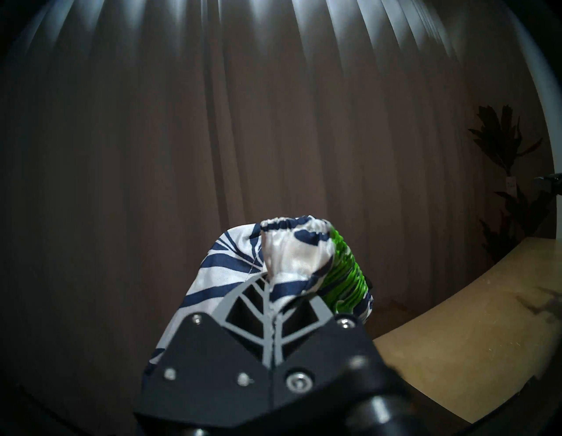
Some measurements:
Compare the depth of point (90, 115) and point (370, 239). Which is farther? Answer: Point (370, 239).
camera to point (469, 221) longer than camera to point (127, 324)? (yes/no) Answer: Yes.
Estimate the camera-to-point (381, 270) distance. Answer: 112.6 cm.
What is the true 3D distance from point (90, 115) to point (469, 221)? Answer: 218.5 cm.
